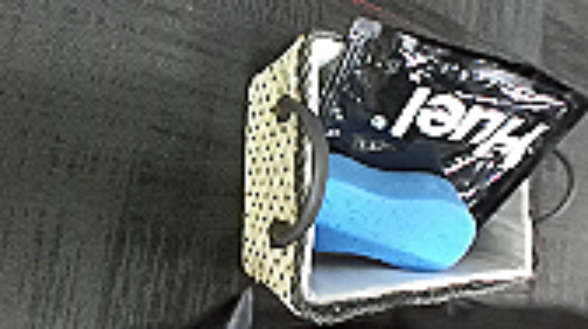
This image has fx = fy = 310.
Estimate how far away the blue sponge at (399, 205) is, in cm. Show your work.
Physical span ≈ 11.6 cm
Edge pixels: (388, 261), (406, 172)
Span in the image = √((406 - 388)² + (261 - 172)²) = 91 px
Distance = focal length · physical span / span in the image = 310 · 11.6 / 91 = 39.5 cm
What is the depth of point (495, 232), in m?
0.482
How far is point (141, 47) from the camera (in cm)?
40.1
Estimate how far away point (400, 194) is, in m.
0.366
